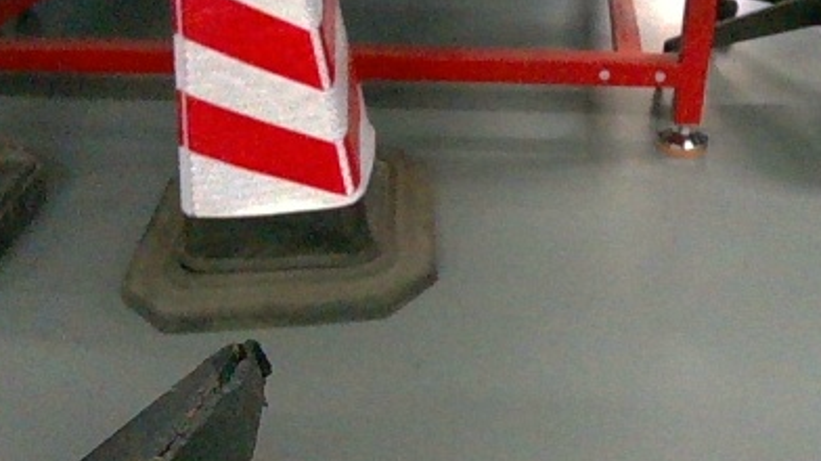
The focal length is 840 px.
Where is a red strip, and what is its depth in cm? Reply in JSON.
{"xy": [225, 24], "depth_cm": 88.4}
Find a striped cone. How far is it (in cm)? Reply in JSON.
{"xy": [285, 223], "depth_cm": 98.3}
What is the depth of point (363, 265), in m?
1.009
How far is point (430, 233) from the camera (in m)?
1.073
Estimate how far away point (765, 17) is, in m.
1.440
